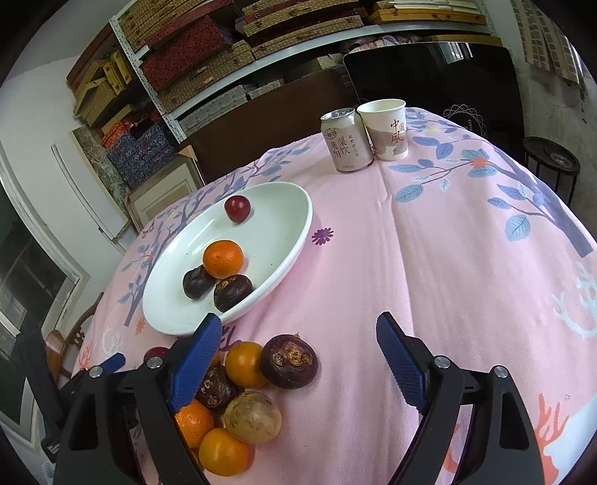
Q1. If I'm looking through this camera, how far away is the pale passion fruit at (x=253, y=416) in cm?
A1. 11.4 cm

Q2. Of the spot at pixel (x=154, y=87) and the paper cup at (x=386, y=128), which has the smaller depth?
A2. the paper cup at (x=386, y=128)

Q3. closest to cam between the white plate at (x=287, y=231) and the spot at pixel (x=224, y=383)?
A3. the spot at pixel (x=224, y=383)

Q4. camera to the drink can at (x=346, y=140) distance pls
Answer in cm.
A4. 29.3 cm

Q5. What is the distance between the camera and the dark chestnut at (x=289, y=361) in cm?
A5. 14.0 cm

